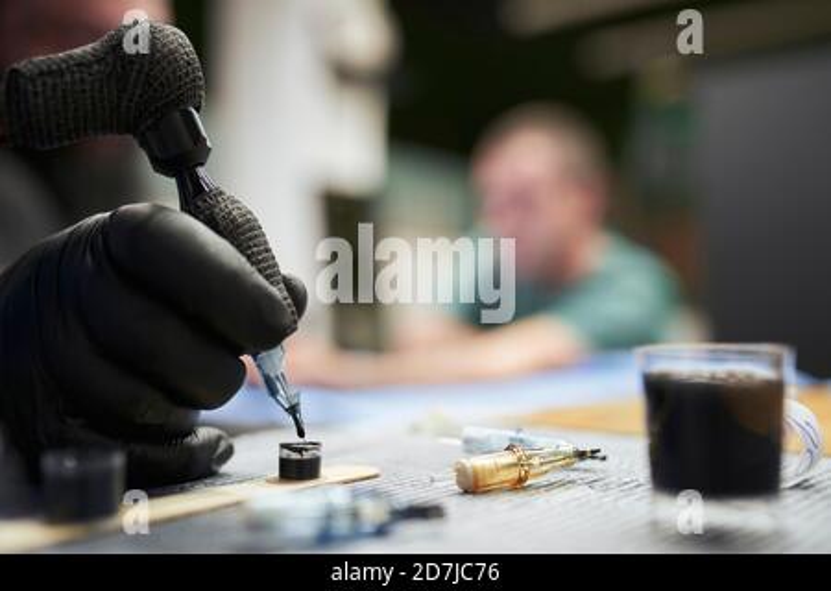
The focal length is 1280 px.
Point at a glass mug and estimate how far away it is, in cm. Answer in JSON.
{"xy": [724, 420], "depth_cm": 55.1}
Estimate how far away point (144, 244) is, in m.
0.559
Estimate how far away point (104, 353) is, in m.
0.570
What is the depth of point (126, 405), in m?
0.574
